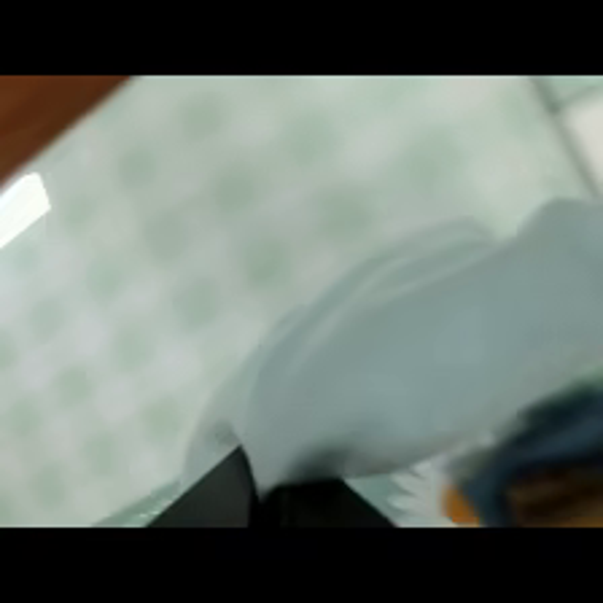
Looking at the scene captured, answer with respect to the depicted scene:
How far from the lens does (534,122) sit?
444 millimetres

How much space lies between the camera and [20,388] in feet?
2.113

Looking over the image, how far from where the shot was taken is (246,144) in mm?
533

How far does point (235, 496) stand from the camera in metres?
0.146

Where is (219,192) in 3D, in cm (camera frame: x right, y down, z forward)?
(-3.8, -12.7, 54.8)

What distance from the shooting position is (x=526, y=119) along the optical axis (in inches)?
17.55

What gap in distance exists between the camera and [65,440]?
62.3cm

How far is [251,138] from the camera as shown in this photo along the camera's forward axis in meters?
0.531

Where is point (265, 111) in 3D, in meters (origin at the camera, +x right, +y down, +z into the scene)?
(0.003, -0.194, 0.535)

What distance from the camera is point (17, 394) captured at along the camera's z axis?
64.6cm

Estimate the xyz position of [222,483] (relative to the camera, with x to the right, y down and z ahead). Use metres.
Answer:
(-0.010, 0.037, 0.154)

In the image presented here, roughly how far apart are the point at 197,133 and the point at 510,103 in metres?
0.258

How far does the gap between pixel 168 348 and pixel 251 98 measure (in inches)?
9.23

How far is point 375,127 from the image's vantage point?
1.606ft
